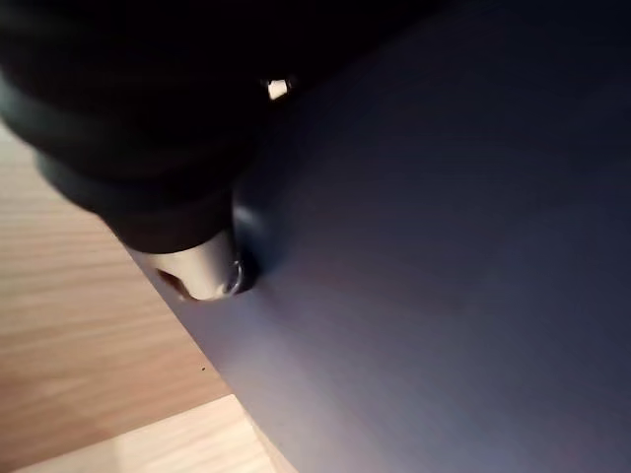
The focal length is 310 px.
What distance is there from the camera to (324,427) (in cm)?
12.5

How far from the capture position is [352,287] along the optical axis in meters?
0.077

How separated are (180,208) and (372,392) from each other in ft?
0.238

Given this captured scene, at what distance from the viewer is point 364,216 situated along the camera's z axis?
0.217ft

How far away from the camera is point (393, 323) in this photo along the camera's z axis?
7.4 centimetres

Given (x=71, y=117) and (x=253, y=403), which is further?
(x=253, y=403)

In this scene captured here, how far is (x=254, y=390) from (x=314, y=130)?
0.390 feet

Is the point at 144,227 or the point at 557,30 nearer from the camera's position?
the point at 557,30

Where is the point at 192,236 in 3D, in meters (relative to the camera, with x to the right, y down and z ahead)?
(-0.027, -0.004, 0.077)

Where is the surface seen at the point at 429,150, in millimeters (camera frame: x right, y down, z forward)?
(22, -17, 53)

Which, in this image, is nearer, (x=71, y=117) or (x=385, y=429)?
(x=71, y=117)

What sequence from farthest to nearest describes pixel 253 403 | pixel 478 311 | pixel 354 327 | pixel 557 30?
pixel 253 403, pixel 354 327, pixel 478 311, pixel 557 30

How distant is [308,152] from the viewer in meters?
0.068

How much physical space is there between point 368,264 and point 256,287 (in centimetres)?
4.7

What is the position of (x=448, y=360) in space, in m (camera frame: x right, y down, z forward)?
(0.033, 0.024, 0.069)

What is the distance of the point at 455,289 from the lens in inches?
2.38

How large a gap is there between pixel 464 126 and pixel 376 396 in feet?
0.243

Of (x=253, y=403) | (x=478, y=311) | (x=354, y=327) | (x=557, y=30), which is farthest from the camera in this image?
(x=253, y=403)

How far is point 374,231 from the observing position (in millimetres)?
66

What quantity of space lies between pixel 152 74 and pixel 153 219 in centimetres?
3.1

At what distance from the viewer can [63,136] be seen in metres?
0.052

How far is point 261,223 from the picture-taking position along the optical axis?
0.089 m

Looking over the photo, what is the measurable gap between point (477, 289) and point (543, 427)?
32 millimetres
